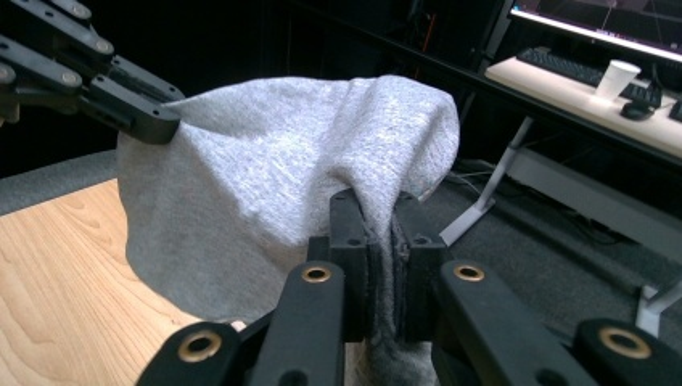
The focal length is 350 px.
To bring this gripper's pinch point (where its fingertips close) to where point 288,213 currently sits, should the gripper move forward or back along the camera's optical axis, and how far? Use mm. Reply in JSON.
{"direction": "forward", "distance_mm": 37}

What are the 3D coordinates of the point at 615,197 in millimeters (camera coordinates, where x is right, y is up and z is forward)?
(1061, -17, 1338)

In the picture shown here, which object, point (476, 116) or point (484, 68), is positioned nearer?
point (484, 68)

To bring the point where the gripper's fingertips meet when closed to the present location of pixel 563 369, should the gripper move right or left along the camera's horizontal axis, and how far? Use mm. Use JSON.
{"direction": "right", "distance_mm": 22}

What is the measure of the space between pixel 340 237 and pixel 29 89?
16.6 centimetres

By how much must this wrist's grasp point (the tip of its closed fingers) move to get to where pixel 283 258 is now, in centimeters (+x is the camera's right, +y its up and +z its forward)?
(-3.4, -2.2, 4.1)

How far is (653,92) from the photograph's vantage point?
102.4 cm

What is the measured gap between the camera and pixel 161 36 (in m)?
1.212

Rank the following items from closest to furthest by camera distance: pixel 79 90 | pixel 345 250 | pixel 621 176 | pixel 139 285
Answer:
pixel 345 250 → pixel 79 90 → pixel 139 285 → pixel 621 176

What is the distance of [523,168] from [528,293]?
515mm

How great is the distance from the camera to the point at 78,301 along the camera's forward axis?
15.46 inches

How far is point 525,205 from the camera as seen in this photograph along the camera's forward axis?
5.969ft

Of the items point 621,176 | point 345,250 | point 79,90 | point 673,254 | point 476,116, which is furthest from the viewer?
point 476,116

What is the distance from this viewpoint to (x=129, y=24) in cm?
112.7

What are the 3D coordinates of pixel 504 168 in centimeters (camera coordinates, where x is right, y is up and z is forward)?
(70.5, 10.6, 150.0)

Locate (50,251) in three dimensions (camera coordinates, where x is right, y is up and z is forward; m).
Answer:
(-0.362, -0.074, 0.434)

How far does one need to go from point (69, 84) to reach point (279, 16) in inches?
51.38

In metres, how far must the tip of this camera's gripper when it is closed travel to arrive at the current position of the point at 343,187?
0.012

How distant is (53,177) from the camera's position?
1.405 metres

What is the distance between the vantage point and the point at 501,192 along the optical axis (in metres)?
1.876

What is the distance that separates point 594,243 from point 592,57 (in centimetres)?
91.3

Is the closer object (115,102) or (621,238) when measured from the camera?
(115,102)

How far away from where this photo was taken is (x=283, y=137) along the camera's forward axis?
0.596 ft

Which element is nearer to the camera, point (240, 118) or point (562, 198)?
point (240, 118)

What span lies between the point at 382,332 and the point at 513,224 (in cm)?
180.1

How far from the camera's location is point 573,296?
4.587 feet

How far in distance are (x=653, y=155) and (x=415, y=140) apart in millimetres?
945
